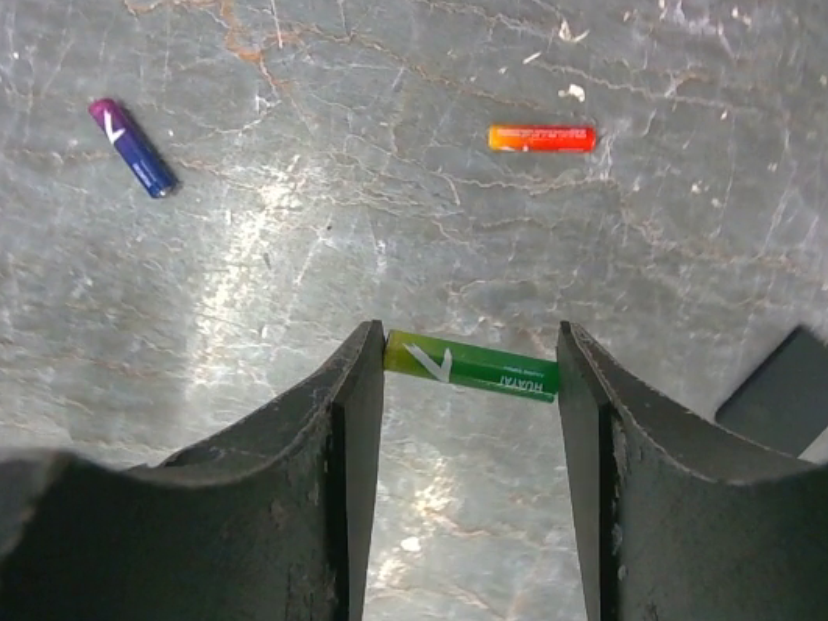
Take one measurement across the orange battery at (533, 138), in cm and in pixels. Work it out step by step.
Real size: about 4.3 cm
Edges: (488, 138), (594, 138)
Size in the image = 594 - 488 = 106 px
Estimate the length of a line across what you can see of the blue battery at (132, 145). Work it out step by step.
Real size: about 4.4 cm
Edges: (98, 100), (168, 192)
Size in the image = sqrt((168 - 98)^2 + (192 - 100)^2) = 116 px
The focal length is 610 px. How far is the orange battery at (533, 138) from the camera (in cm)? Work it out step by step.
Distance from the camera = focal length * real size / size in the image = 610 * 4.3 / 106 = 24.7 cm
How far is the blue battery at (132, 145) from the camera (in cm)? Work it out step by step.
Distance from the camera = focal length * real size / size in the image = 610 * 4.4 / 116 = 23.1 cm
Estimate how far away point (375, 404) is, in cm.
12.7
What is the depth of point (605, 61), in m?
0.253
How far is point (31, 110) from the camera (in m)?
0.246
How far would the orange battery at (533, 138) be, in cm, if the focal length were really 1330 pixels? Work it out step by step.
Distance from the camera = focal length * real size / size in the image = 1330 * 4.3 / 106 = 54.0 cm
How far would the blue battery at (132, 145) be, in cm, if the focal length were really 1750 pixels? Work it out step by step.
Distance from the camera = focal length * real size / size in the image = 1750 * 4.4 / 116 = 66.4 cm
